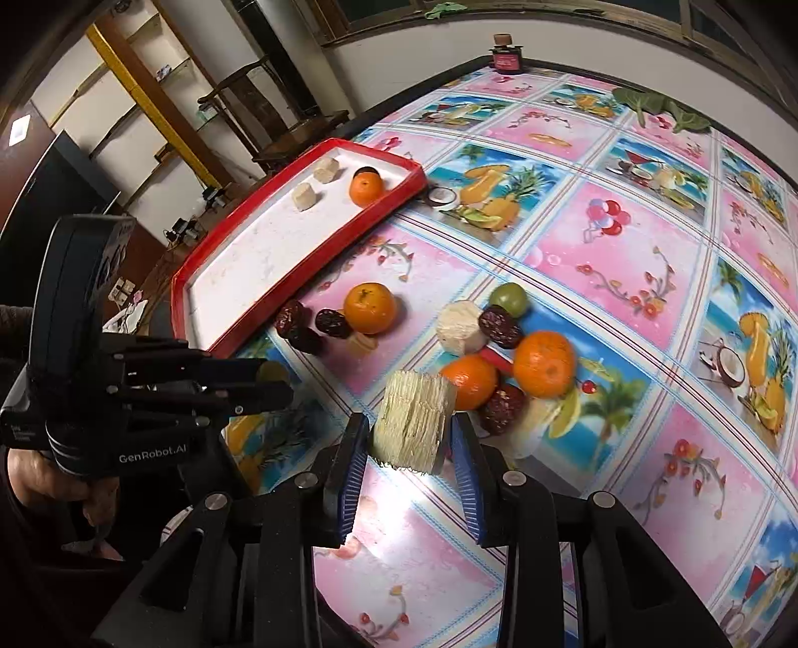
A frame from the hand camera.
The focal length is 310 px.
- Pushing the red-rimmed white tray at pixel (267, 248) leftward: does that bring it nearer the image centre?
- no
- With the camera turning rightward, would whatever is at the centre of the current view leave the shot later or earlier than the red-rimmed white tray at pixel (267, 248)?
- later
